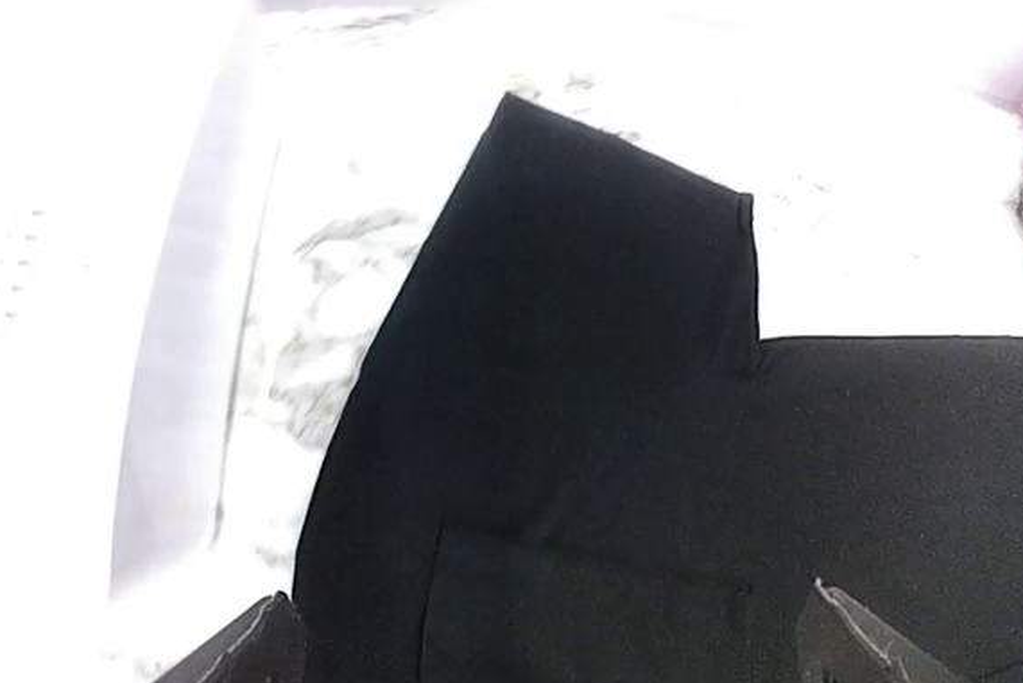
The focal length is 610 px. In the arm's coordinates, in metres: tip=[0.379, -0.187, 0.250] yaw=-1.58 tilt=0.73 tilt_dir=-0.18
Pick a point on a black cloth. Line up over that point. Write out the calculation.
Black cloth: at (575, 443)
Where the gripper would land: (489, 539)
Error right in the picture ≈ 0.050 m
Error up in the picture ≈ 0.054 m
Picture right, in the arm's axes = (cos(yaw), sin(yaw)) = (cos(-1.58), sin(-1.58)) = (-0.009, -1.000)
Picture up, in the arm's axes = (-sin(yaw), cos(yaw)) = (1.000, -0.009)
Move = error right · picture right + error up · picture up = 0.050 · (-0.009, -1.000) + 0.054 · (1.000, -0.009) = (0.054, -0.050) m
Goal = tip + move = (0.379, -0.187) + (0.054, -0.050) = (0.433, -0.237) m
Distance to move = √(0.054² + (-0.050)²) = 0.074 m
Lined up before moving (within 0.02 m)? 0.074 ≥ 0.02, so no
